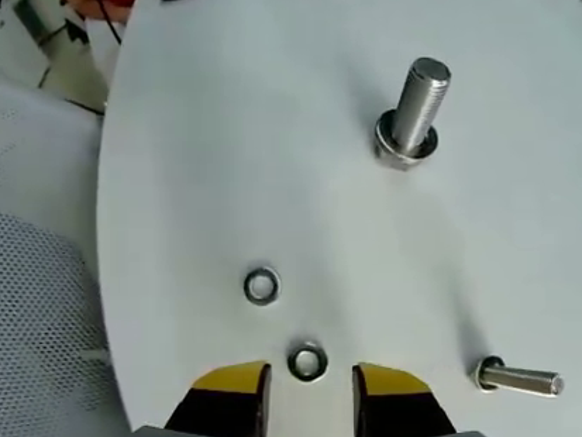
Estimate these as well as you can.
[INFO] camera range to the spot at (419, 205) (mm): 156
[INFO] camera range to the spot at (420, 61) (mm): 110
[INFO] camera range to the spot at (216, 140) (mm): 185
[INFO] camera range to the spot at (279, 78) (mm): 201
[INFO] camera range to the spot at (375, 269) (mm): 145
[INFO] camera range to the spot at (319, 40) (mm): 216
